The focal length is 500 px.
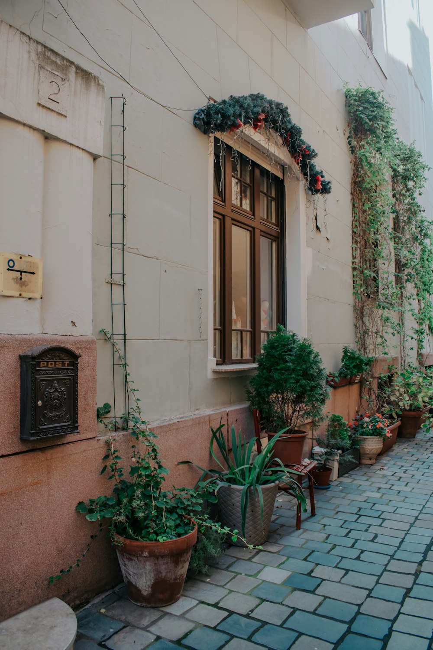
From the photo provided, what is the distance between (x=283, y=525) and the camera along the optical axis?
14.4 feet

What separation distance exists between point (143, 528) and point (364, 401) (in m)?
5.98

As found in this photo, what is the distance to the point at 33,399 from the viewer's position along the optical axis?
2656 mm

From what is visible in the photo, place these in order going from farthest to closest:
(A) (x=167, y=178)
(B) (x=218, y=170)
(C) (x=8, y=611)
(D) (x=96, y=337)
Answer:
(B) (x=218, y=170) > (A) (x=167, y=178) > (D) (x=96, y=337) > (C) (x=8, y=611)

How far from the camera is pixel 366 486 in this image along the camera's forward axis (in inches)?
222

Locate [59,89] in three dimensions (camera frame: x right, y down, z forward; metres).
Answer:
(-0.93, -1.39, 2.94)

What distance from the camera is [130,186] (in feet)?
11.8

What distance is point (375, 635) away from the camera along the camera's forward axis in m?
2.69

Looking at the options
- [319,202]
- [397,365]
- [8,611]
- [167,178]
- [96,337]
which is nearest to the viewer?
[8,611]

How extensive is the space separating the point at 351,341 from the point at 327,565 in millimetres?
4964

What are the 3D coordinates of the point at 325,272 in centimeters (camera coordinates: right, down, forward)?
(158, -76, 720)

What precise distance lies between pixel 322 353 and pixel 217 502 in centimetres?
345

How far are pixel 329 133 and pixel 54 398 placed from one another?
20.7 ft

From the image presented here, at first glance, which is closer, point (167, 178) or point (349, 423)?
point (167, 178)

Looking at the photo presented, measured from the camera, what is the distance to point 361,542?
158 inches

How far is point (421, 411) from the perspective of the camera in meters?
8.66

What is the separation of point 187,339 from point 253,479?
1233 millimetres

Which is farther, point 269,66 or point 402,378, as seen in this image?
point 402,378

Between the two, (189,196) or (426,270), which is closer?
(189,196)

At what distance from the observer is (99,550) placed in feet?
10.3

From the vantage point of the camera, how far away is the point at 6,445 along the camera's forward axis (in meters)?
2.61

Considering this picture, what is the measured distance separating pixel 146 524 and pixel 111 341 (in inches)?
47.2

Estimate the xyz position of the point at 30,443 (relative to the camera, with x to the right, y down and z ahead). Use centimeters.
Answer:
(-102, 65, 271)
